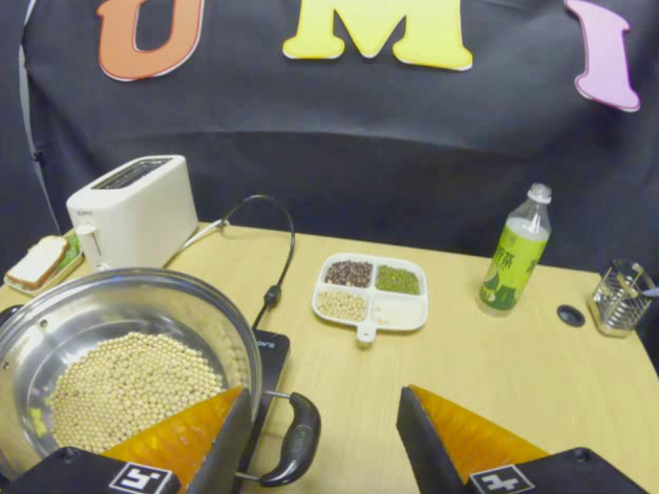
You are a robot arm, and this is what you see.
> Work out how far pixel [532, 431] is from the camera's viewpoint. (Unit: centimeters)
27.0 cm
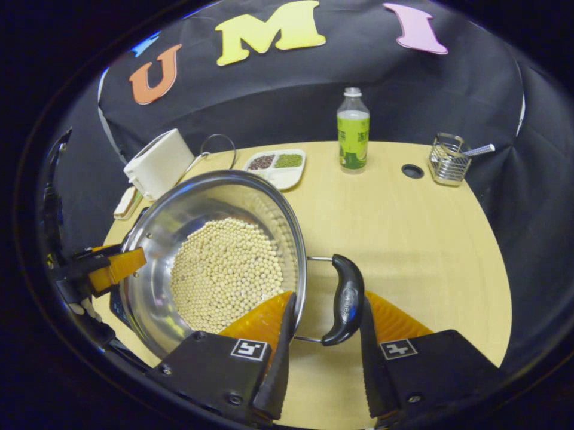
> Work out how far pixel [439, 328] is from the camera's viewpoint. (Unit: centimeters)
15.9 cm
